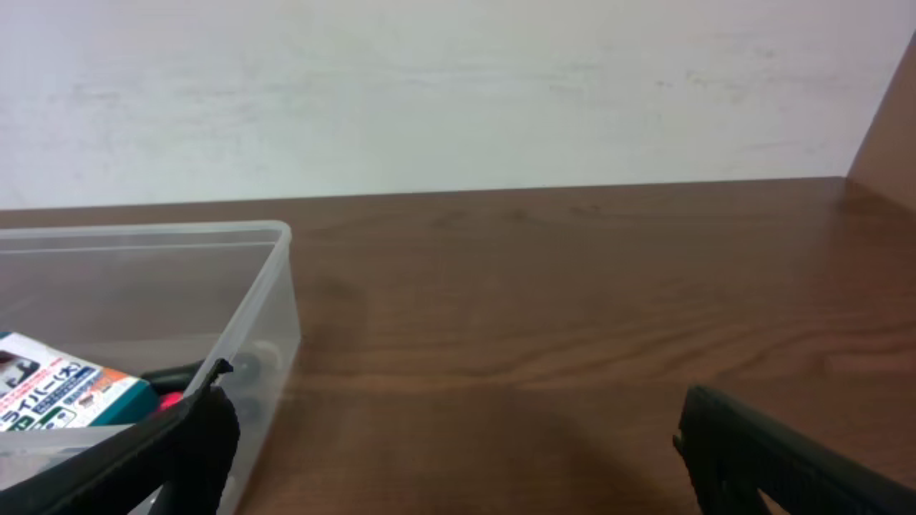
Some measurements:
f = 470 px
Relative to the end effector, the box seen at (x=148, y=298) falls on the left.
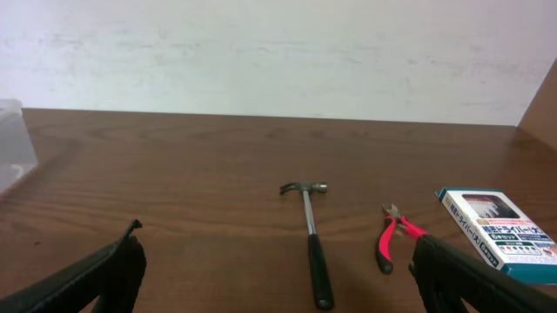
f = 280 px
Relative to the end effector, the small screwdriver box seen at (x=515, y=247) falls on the right.
